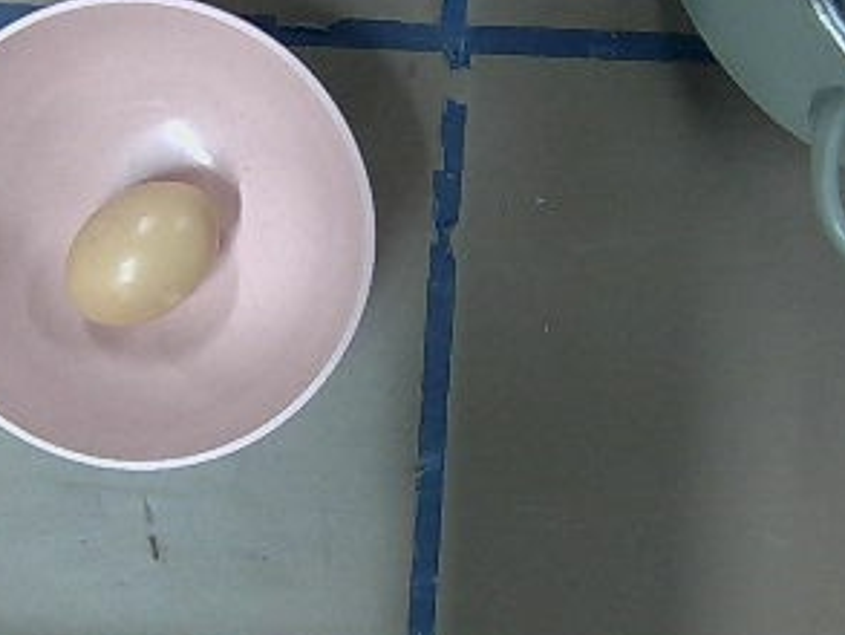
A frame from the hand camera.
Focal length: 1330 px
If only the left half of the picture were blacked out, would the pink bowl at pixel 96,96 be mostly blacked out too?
Yes.
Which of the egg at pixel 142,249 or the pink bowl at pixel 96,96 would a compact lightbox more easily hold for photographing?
The egg.
